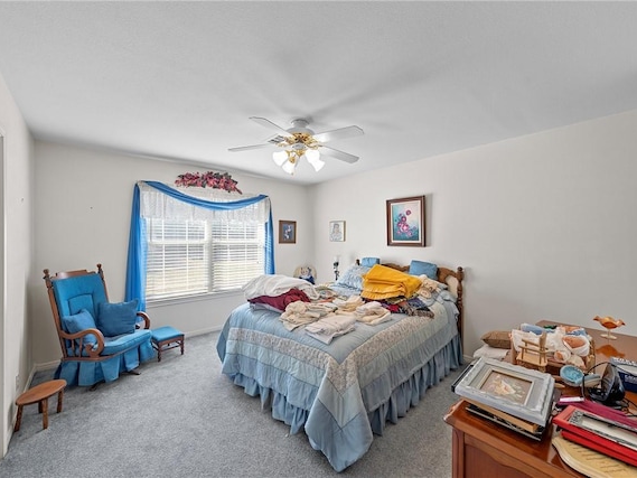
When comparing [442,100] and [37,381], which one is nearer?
[442,100]

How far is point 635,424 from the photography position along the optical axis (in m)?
0.84

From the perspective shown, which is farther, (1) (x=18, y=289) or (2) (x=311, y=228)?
(2) (x=311, y=228)

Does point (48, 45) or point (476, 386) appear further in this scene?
point (48, 45)

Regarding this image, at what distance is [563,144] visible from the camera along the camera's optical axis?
2.65 metres

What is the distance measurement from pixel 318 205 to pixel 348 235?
0.95m

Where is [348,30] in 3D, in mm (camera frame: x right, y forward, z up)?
(154, 1439, 1057)

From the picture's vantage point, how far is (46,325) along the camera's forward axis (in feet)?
10.1

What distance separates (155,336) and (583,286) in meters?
4.45

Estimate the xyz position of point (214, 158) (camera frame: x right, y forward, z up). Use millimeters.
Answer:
(-1351, 3677, 1044)

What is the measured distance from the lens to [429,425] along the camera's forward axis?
2.17 meters

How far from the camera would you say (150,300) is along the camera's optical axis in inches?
148

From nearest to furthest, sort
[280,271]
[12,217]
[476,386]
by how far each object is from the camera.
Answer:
[476,386] → [12,217] → [280,271]

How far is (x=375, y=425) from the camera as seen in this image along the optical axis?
6.86 feet

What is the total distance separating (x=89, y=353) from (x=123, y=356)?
0.35 meters

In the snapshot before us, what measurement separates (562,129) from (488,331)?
215cm

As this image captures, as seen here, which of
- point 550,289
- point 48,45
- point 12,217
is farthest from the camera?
point 550,289

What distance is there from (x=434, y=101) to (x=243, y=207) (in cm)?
322

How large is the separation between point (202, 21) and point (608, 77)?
2524 millimetres

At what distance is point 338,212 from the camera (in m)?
4.87

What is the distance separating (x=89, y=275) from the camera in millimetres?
3118

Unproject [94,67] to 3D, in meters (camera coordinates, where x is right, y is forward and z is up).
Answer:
(-1.38, 1.75, 1.05)

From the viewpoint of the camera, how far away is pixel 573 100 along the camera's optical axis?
7.06 feet
